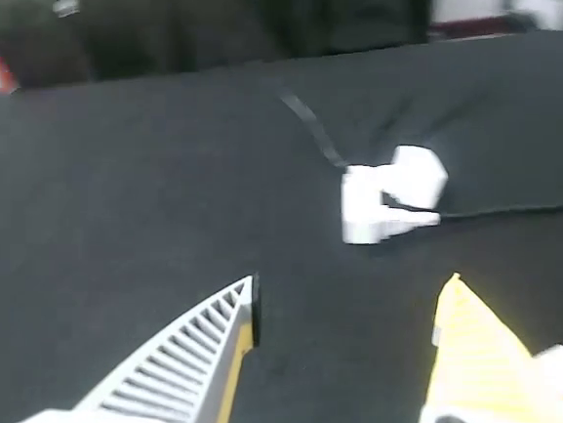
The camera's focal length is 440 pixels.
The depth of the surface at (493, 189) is 12.4 in.
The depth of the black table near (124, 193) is 14.2 in.
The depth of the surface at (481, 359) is 3.4 in.
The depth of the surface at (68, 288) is 12.3 in.
